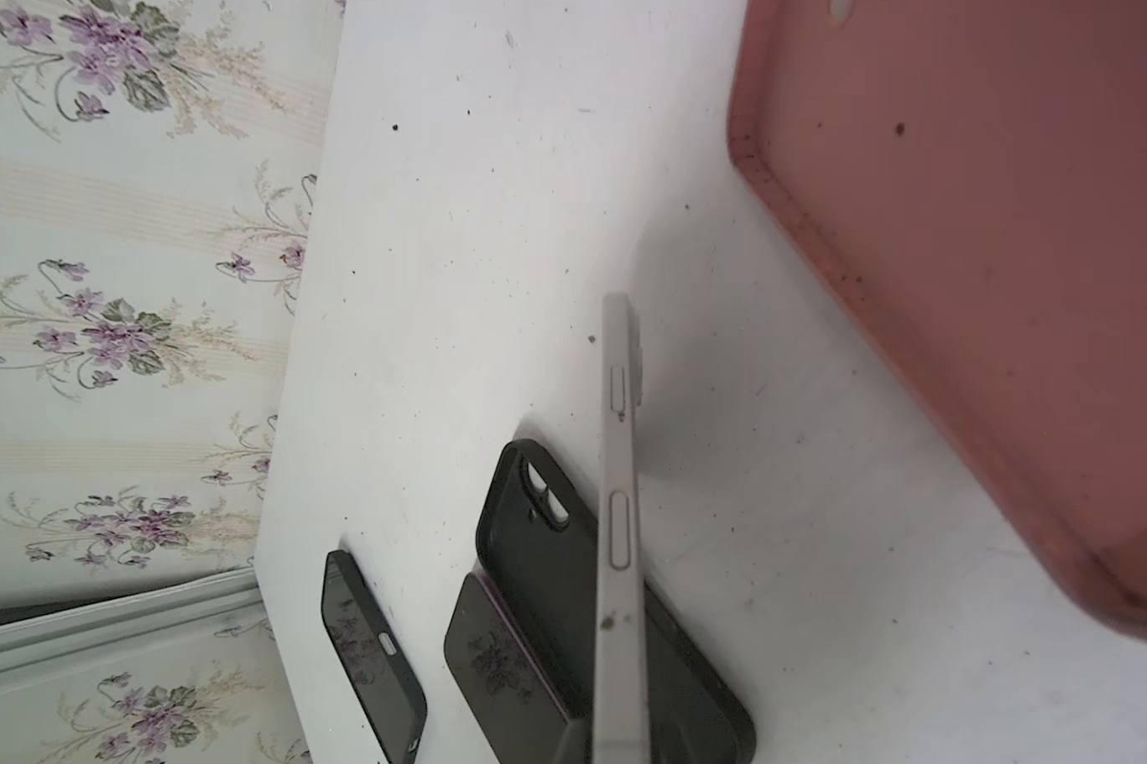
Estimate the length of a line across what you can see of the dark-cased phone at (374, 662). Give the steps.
Actual size: about 15.4 cm
Edges: (326, 559), (416, 751)
Size in the image = sqrt((416 - 326)^2 + (751 - 559)^2) = 212 px
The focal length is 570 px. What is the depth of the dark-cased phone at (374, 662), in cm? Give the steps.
Distance from the camera = focal length * actual size / size in the image = 570 * 15.4 / 212 = 41.4 cm
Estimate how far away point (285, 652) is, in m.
0.601
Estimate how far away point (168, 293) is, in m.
0.452
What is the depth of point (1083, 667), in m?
0.123
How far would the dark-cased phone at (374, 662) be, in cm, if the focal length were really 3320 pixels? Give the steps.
Distance from the camera = focal length * actual size / size in the image = 3320 * 15.4 / 212 = 241.2 cm
